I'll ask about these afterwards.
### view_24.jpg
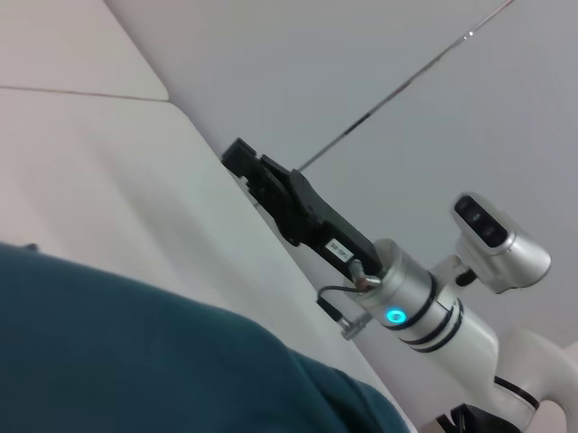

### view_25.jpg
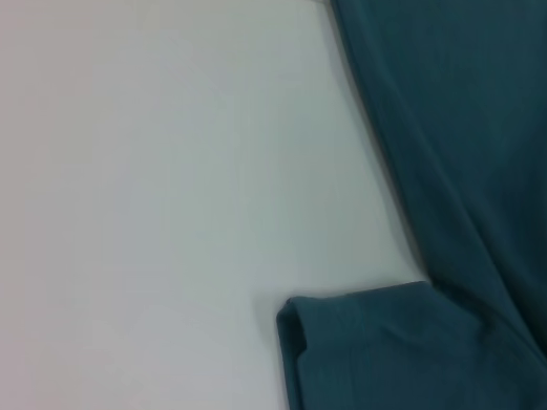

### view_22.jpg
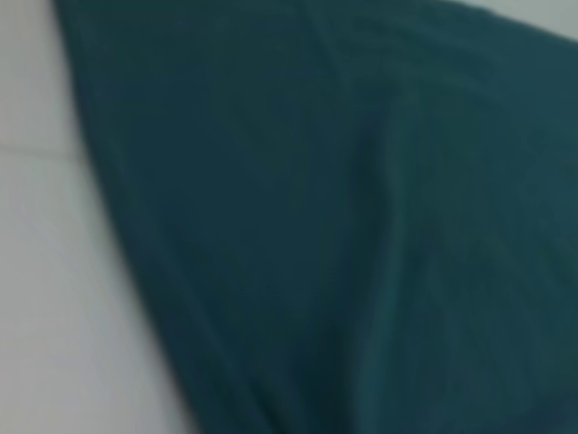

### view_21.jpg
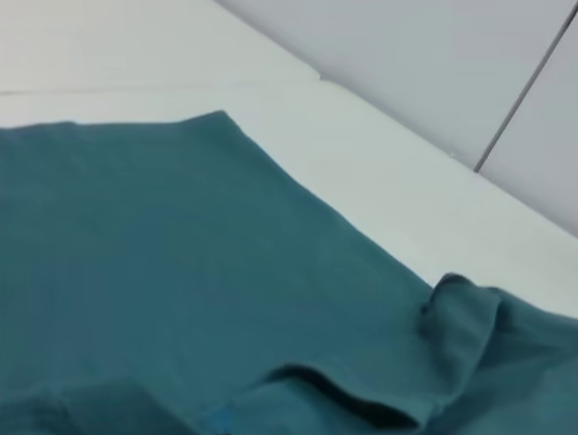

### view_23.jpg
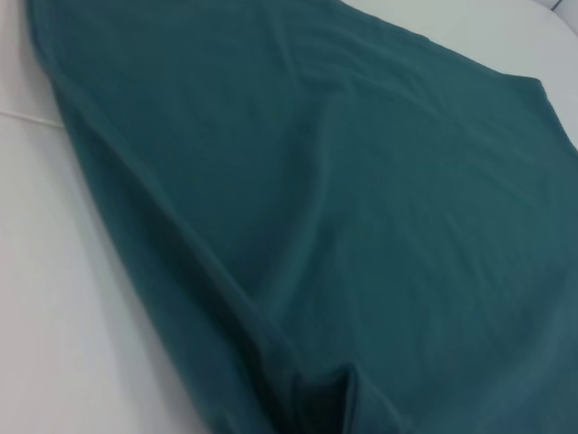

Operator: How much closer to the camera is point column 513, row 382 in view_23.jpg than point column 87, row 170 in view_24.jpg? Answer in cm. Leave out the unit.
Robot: 19.6
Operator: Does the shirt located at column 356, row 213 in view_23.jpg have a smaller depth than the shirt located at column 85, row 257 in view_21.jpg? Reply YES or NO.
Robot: YES
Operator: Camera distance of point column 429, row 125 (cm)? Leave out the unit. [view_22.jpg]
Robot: 57.0
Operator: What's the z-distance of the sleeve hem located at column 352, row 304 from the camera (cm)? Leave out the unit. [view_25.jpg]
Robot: 23.5
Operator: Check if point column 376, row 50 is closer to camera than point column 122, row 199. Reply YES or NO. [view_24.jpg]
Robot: NO
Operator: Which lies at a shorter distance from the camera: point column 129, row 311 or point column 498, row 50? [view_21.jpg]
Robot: point column 129, row 311
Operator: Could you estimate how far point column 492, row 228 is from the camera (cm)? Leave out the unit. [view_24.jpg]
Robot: 46.8
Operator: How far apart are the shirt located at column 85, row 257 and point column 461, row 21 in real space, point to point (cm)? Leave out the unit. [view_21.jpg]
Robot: 59.8
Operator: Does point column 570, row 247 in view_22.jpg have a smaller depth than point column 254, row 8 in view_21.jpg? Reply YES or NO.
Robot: YES
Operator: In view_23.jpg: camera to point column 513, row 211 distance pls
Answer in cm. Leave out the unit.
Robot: 47.6
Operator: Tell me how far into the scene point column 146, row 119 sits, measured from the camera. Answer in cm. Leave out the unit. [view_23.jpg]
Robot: 32.9
